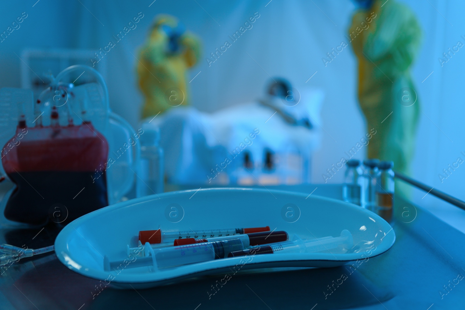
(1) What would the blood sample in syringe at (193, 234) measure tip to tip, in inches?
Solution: Around 4.1 inches
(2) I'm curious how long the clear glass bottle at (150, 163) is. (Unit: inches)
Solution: Around 2.8 inches
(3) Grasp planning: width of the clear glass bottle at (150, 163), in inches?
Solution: Around 1.0 inches
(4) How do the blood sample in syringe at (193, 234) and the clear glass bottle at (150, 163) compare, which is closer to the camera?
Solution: The blood sample in syringe
